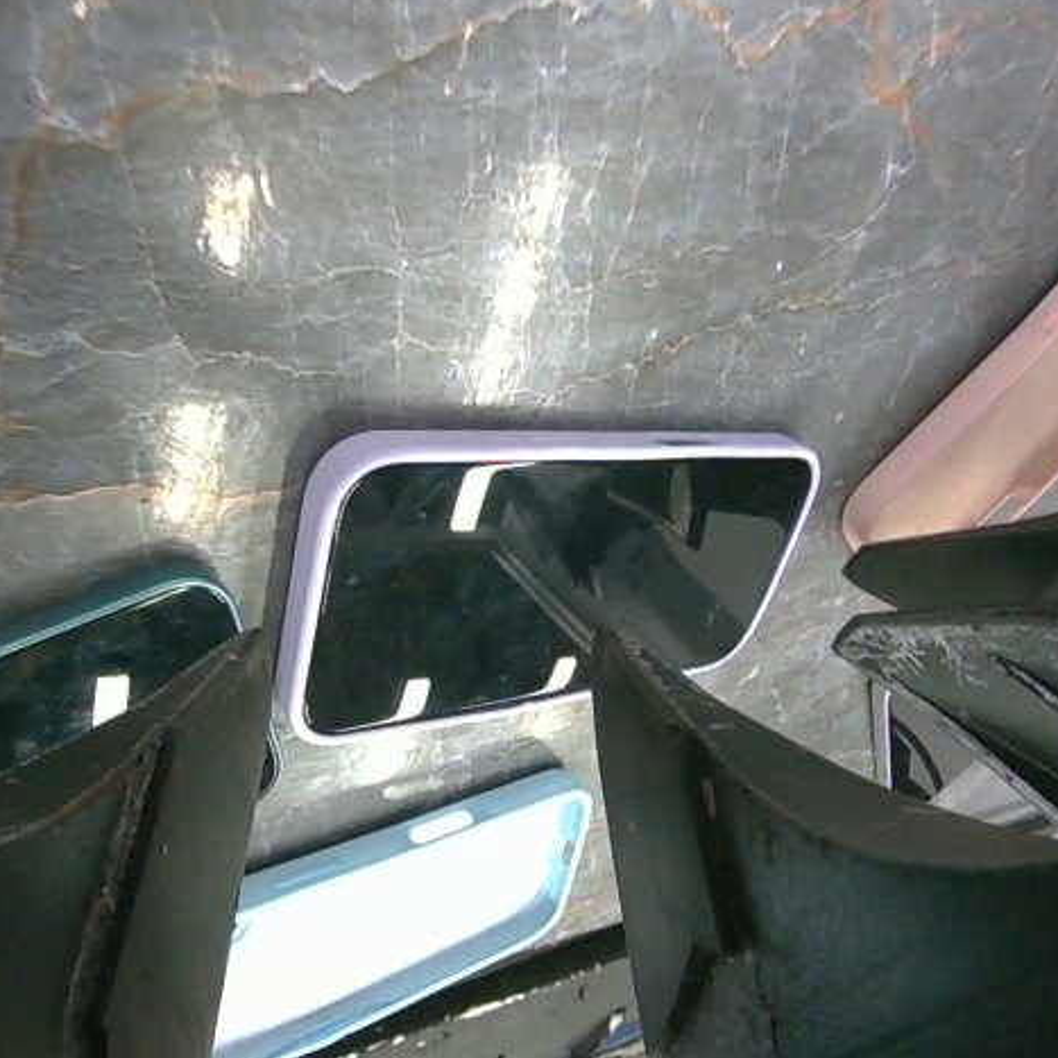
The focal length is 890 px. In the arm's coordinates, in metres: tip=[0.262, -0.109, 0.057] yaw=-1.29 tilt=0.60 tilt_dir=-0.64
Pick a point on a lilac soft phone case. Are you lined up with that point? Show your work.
Lilac soft phone case: at (368, 451)
Going straight down, the gripper lands at: (336, 541)
Gap right in the picture: about 0.009 m
Gap up in the picture: about 0.016 m
Picture right, in the arm's axes = (cos(yaw), sin(yaw)) = (cos(-1.29), sin(-1.29)) = (0.277, -0.961)
Picture up, in the arm's axes = (-sin(yaw), cos(yaw)) = (0.961, 0.277)
Move = gap right * picture right + gap up * picture up = 0.009 * (0.277, -0.961) + 0.016 * (0.961, 0.277) = (0.018, -0.004) m
New position = tip + move = (0.262, -0.109) + (0.018, -0.004) = (0.280, -0.113) m
Length of the move = sqrt(0.018^2 + (-0.004)^2) = 0.018 m
Lined up (within 0.02 m)? 0.018 < 0.02, so yes
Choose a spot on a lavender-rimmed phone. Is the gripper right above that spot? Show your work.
Lavender-rimmed phone: at (463, 556)
Going straight down, the gripper lands at: (336, 541)
Gap right in the picture: about 0.031 m
Gap up in the picture: about -0.014 m
Picture right, in the arm's axes = (cos(yaw), sin(yaw)) = (cos(-1.29), sin(-1.29)) = (0.277, -0.961)
Picture up, in the arm's axes = (-sin(yaw), cos(yaw)) = (0.961, 0.277)
Move = gap right * picture right + gap up * picture up = 0.031 * (0.277, -0.961) + (-0.014) * (0.961, 0.277) = (-0.005, -0.034) m
New position = tip + move = (0.262, -0.109) + (-0.005, -0.034) = (0.257, -0.143) m
Length of the move = sqrt((-0.005)^2 + (-0.034)^2) = 0.034 m
Lined up (within 0.02 m)? 0.034 >= 0.02, so no
